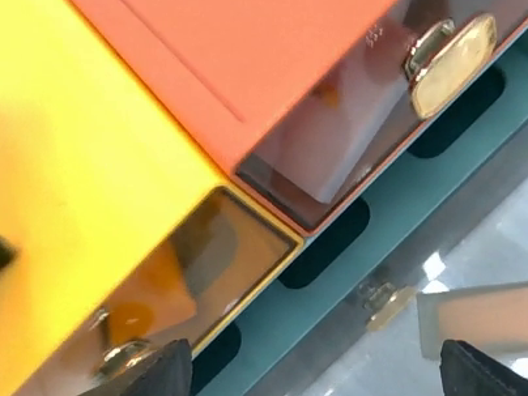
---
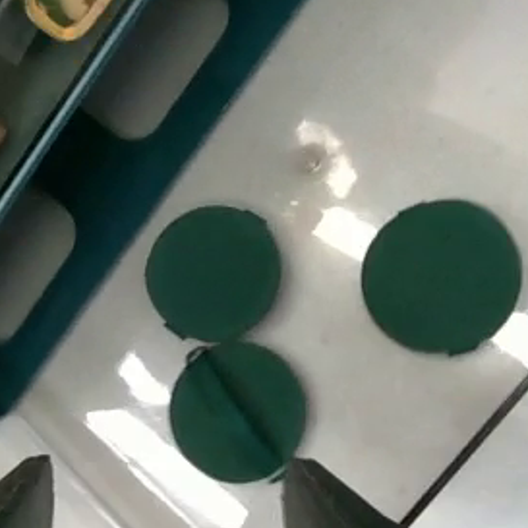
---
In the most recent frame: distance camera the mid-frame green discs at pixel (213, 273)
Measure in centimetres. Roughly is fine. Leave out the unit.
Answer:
29
